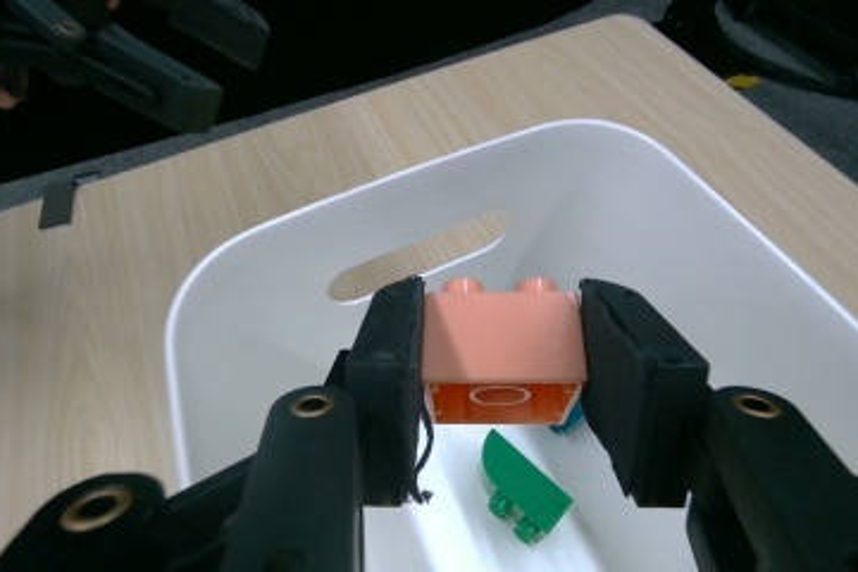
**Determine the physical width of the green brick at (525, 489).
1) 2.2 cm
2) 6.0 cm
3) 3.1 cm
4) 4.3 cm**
4) 4.3 cm

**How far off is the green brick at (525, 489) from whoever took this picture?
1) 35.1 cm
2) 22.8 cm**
2) 22.8 cm

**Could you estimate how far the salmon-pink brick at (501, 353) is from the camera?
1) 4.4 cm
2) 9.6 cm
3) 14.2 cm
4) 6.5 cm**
2) 9.6 cm

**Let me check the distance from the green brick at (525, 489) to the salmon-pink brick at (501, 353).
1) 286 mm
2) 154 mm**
2) 154 mm

